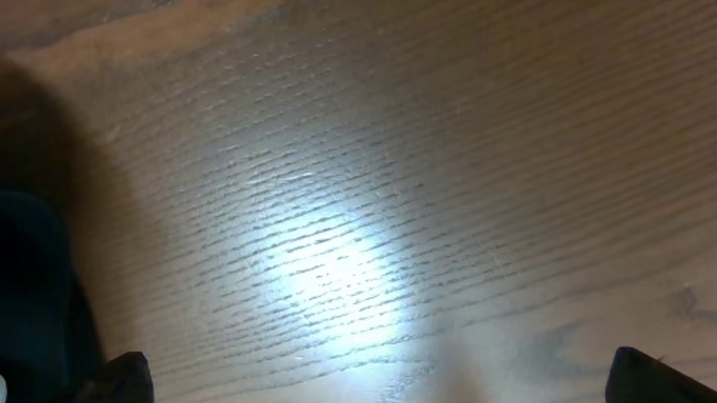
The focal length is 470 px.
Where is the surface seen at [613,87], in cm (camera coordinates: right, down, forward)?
(10.2, -4.5, 18.1)

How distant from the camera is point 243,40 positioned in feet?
0.576

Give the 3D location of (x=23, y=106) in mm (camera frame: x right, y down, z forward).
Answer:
(-130, -37, 185)

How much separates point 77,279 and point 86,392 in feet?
0.534

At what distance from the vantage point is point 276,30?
17.4 centimetres

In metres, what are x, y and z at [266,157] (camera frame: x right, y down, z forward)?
(-0.038, -0.018, 0.193)

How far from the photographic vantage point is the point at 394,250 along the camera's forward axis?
0.690 feet

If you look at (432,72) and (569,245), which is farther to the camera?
(569,245)

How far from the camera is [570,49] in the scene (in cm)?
17.6

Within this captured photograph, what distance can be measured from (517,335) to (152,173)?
18.8 centimetres

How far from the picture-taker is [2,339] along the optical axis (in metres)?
0.198

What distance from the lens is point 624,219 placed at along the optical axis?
0.204 m

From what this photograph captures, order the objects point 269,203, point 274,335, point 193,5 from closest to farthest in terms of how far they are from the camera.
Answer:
point 193,5
point 269,203
point 274,335

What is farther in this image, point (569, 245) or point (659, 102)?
point (569, 245)

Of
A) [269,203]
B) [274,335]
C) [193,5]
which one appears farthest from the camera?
[274,335]

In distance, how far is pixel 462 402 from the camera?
0.248 meters

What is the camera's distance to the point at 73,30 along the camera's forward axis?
17.4cm

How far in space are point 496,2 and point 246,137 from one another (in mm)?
109

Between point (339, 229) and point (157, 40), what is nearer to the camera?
point (157, 40)

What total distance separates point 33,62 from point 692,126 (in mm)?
261

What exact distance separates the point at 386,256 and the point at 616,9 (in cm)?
13.4

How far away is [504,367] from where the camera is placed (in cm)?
23.8

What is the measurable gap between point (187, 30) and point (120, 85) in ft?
0.114
